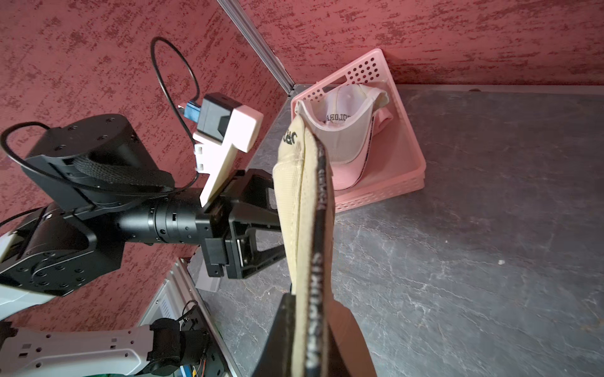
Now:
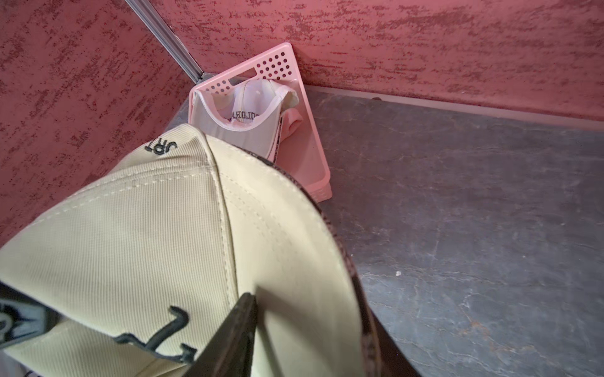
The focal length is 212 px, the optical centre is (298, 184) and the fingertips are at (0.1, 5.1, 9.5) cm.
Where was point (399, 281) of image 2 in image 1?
[502, 269]
